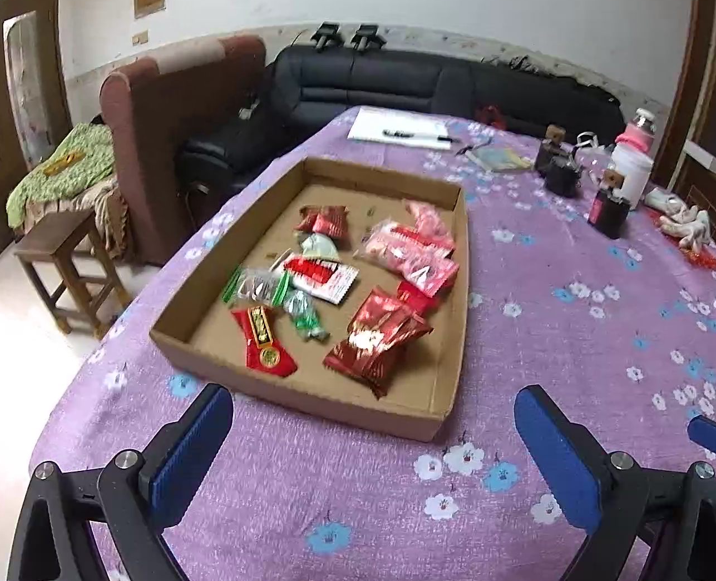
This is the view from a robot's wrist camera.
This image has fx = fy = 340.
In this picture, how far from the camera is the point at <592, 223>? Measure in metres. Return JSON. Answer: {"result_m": 0.405}
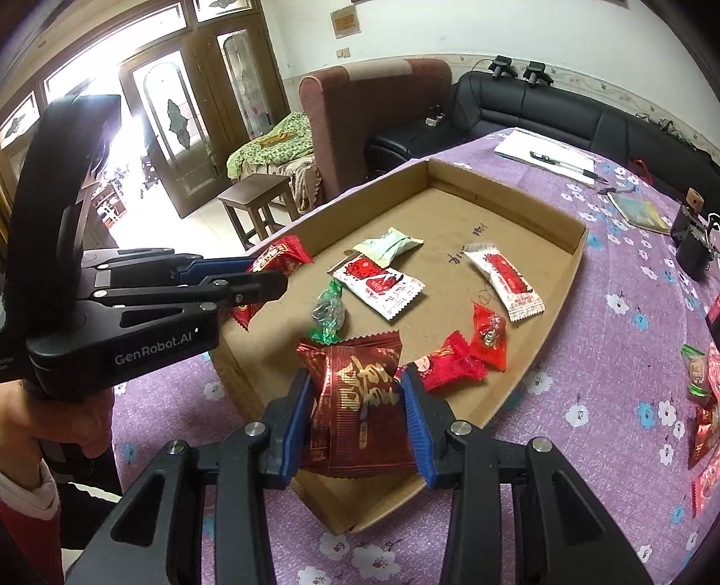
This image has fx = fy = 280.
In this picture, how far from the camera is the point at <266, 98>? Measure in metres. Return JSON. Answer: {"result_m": 2.375}
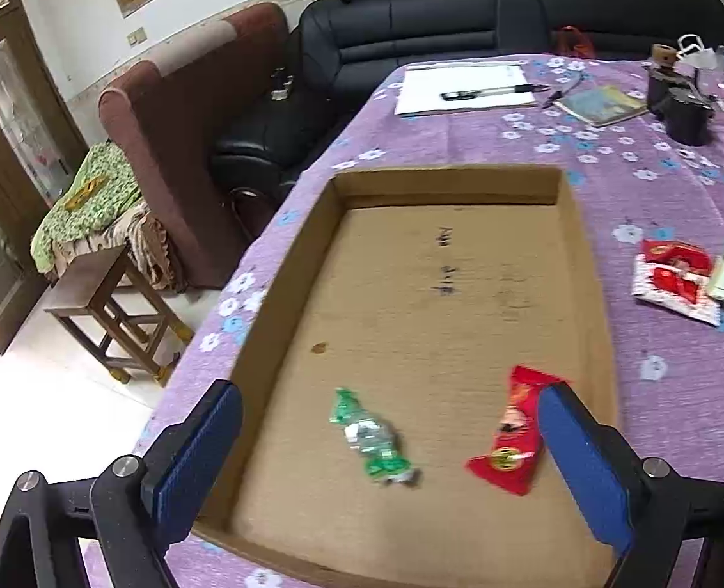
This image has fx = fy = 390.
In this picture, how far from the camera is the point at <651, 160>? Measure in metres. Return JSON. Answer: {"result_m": 0.308}
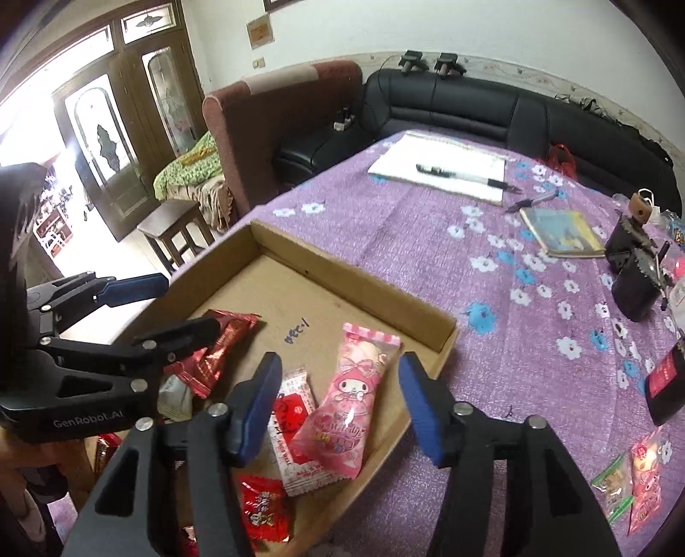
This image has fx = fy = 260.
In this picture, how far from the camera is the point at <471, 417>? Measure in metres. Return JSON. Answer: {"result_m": 0.067}
